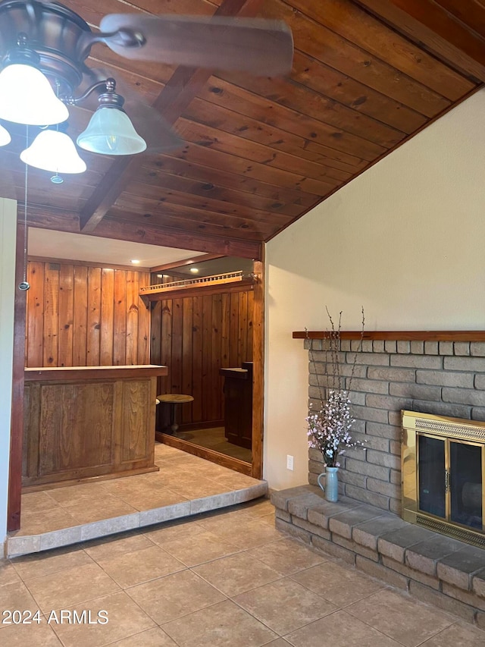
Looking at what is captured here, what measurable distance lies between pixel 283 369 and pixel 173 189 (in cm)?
178

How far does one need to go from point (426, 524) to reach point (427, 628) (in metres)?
0.67

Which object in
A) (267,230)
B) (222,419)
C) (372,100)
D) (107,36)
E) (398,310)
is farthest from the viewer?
(222,419)

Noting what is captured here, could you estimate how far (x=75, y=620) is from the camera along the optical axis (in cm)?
233

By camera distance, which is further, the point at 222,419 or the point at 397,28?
the point at 222,419

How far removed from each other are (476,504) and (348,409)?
3.21ft

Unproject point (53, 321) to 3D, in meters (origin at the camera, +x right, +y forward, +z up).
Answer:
(-2.12, 5.27, 0.02)

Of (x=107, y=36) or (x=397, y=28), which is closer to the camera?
(x=107, y=36)

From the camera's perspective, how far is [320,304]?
12.2 feet

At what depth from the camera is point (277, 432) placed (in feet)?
13.4

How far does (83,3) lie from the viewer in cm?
185

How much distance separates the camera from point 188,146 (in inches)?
108

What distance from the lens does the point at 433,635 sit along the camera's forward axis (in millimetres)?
2211

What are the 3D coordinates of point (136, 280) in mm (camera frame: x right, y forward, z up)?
(-1329, 5898, 543)

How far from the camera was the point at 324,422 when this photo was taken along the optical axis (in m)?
3.34

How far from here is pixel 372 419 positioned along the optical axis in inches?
127

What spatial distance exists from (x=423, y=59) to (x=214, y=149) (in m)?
1.21

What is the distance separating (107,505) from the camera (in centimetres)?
353

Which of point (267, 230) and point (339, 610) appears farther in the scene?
point (267, 230)

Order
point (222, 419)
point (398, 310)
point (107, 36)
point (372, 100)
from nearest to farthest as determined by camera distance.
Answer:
point (107, 36)
point (372, 100)
point (398, 310)
point (222, 419)

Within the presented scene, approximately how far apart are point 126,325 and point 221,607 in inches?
154

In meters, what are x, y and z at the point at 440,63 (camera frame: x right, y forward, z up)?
(1.04, 2.47, 1.37)

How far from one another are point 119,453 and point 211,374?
101 inches
